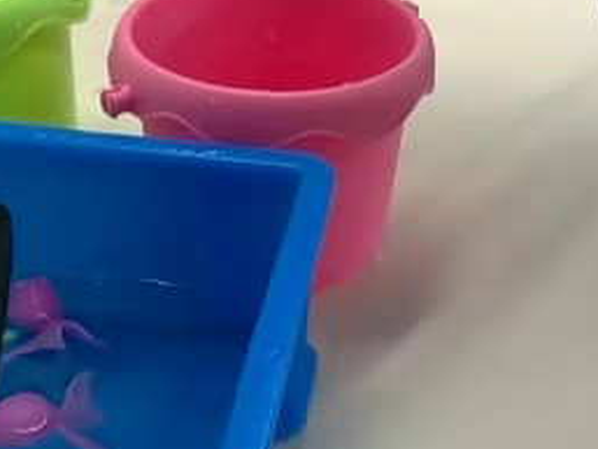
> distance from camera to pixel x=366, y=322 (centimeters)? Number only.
33.2
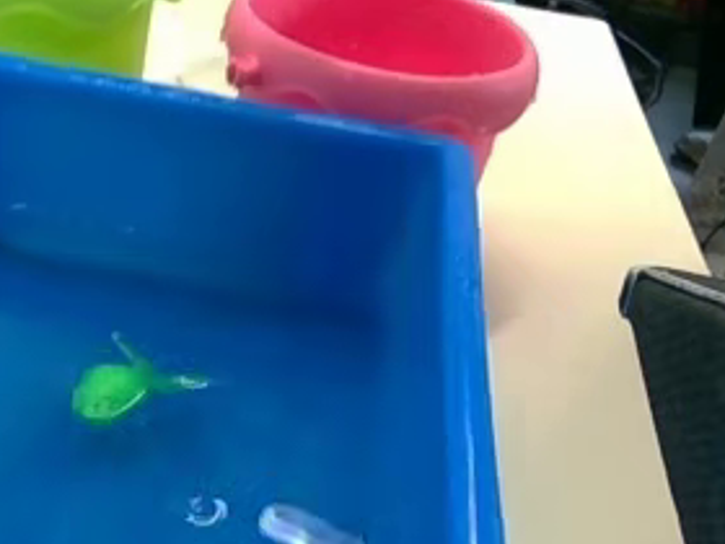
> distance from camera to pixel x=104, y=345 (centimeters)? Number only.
30.5
